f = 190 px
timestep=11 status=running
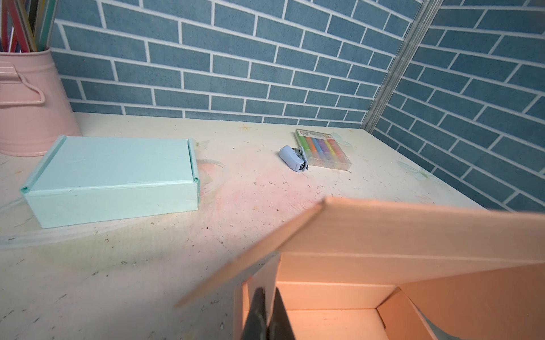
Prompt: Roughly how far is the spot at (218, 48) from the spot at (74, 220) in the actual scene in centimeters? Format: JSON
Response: {"result_cm": 41}

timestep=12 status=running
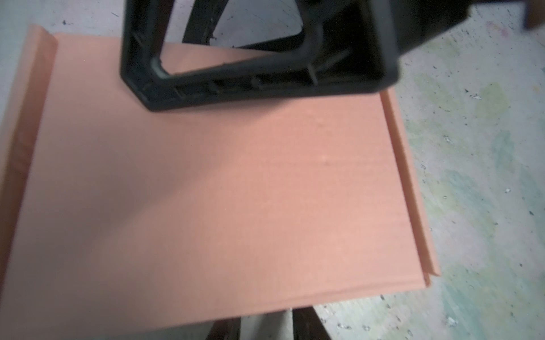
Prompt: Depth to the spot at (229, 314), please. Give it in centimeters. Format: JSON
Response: {"result_cm": 6}

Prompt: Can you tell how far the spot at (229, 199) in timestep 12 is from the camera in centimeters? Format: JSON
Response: {"result_cm": 7}

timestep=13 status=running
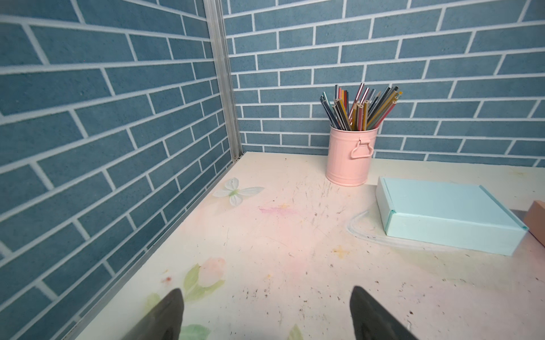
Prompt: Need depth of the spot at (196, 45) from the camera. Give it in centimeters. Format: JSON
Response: {"result_cm": 47}

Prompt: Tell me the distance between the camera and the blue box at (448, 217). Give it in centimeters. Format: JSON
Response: {"result_cm": 27}

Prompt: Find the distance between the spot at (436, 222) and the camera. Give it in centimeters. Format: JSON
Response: {"result_cm": 27}

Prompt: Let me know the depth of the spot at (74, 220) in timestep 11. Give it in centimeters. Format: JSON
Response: {"result_cm": 20}

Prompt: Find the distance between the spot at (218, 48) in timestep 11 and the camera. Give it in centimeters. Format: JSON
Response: {"result_cm": 43}

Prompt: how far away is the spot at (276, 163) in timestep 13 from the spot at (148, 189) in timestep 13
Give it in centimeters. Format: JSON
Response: {"result_cm": 32}

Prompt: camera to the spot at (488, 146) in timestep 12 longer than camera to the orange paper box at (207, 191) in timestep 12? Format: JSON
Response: {"result": true}

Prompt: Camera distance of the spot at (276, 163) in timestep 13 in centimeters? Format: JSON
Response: {"result_cm": 55}

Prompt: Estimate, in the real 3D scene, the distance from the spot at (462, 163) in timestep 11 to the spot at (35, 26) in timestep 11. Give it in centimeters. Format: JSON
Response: {"result_cm": 87}

